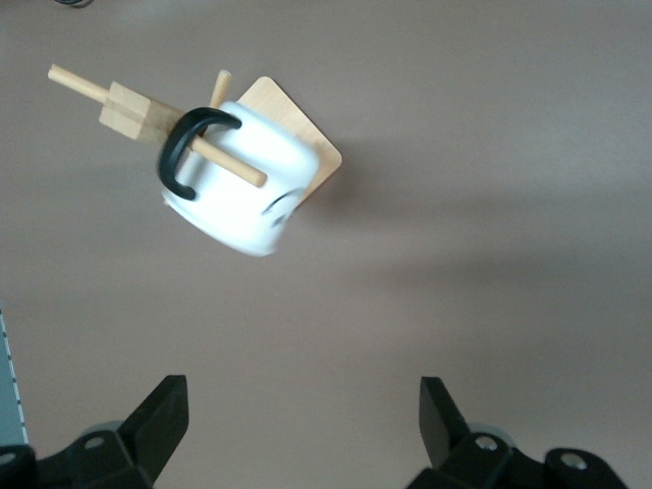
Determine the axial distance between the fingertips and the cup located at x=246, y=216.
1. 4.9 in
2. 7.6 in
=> 1
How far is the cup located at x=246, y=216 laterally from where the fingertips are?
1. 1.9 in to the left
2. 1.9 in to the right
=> 1
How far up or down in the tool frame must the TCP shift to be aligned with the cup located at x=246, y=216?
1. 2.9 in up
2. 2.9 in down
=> 1
